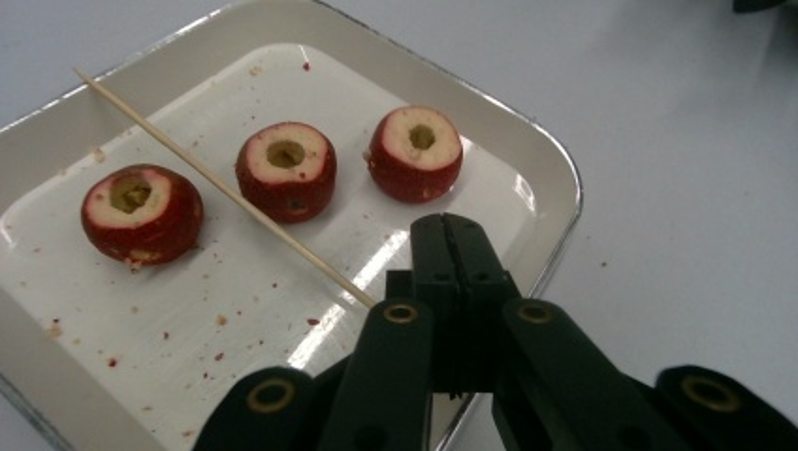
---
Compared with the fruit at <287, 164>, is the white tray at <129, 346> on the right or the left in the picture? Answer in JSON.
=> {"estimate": "left"}
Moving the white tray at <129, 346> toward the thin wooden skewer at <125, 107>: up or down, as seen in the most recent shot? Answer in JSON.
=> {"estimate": "up"}
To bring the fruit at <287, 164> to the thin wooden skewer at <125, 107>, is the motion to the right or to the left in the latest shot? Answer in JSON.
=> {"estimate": "left"}
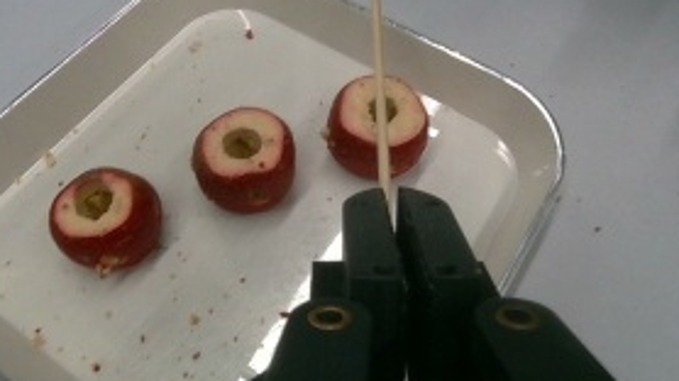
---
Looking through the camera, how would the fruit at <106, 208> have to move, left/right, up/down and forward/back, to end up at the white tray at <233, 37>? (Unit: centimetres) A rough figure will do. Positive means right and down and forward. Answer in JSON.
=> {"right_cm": 3, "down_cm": -6, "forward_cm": 5}
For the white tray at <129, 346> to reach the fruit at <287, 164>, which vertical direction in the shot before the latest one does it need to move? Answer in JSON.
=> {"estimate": "up"}
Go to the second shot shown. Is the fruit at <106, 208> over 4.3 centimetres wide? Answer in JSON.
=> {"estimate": false}
